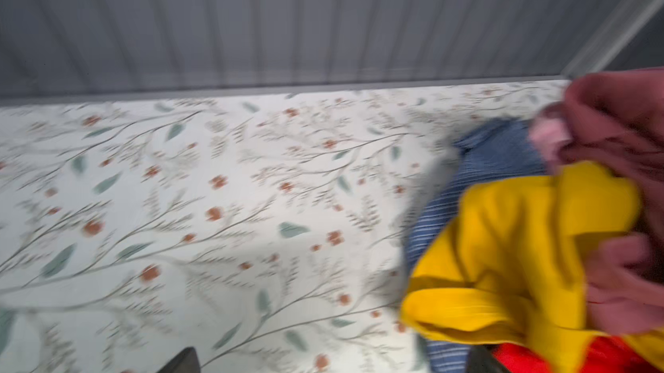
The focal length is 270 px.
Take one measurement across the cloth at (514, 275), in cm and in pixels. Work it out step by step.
Actual span ≈ 12.5 cm
Edge pixels: (493, 343), (546, 176)
Apparent span = sqrt((546 - 493)^2 + (343 - 176)^2) = 175 px
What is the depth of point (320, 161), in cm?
33.6
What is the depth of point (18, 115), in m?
0.301
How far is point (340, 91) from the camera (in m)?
0.420
